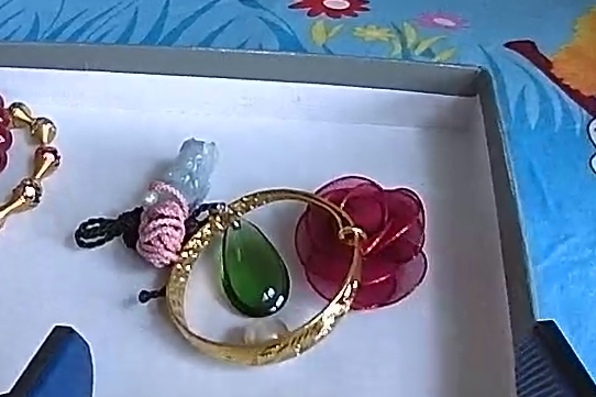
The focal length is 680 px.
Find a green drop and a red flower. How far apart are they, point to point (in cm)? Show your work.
Green drop: at (255, 274), depth ≈ 21.2 cm
Red flower: at (322, 1), depth ≈ 36.3 cm
Offset across the image ≈ 12.6 cm
Depth offset = 36.3 − 21.2 = 15.1 cm
Straight-line distance = √(offset across the image² + depth offset²) = √(12.6² + 15.1²) = 19.7 cm
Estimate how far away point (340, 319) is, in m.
0.209
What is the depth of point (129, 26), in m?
0.343
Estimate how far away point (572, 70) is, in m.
0.321
